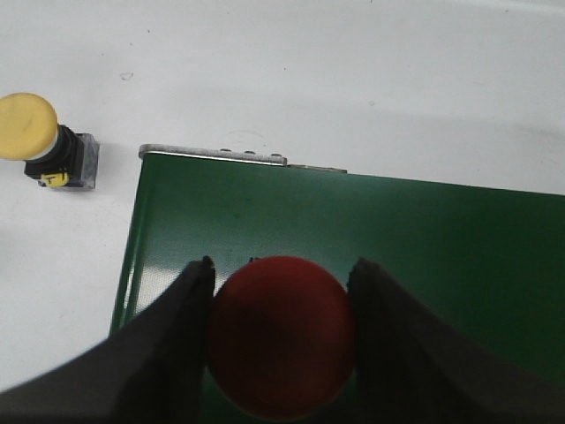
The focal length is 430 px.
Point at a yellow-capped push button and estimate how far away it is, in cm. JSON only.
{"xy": [28, 118], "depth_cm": 22.9}
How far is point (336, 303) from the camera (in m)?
0.114
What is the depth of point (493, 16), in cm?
34.7
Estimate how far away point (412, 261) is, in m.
0.224
